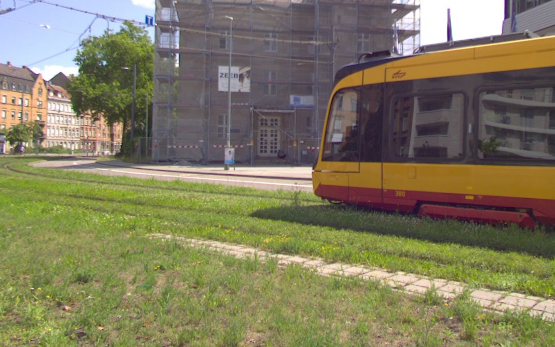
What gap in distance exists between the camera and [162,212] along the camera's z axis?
36.6ft

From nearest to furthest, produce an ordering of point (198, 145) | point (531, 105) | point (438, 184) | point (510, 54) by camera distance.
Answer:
1. point (510, 54)
2. point (438, 184)
3. point (531, 105)
4. point (198, 145)

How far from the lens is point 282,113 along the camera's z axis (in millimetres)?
36131

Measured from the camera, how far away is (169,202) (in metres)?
12.6

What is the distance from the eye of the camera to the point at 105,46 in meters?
62.6

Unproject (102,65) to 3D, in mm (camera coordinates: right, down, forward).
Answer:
(-23570, -14298, 68707)

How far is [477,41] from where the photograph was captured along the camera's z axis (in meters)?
9.20

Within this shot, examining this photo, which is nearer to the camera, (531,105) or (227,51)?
(531,105)

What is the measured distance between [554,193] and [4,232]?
8.76 m

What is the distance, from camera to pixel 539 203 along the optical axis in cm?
810

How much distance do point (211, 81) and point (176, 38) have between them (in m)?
4.04

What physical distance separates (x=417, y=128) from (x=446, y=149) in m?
0.67

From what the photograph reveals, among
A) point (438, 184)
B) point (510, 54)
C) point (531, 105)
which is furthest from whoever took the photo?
point (531, 105)

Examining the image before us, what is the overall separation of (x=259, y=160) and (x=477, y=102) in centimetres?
2918

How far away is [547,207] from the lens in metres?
8.00

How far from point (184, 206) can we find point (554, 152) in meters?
7.90

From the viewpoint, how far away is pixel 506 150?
8.40 m

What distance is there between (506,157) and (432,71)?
6.79ft

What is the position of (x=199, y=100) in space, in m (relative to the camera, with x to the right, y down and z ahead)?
(-6.14, -5.61, 39.86)

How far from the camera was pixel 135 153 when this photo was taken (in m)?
46.4

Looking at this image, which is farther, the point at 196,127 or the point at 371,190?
the point at 196,127

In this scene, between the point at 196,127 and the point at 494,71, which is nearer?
the point at 494,71

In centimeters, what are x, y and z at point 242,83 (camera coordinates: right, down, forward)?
(-262, -677, 3869)
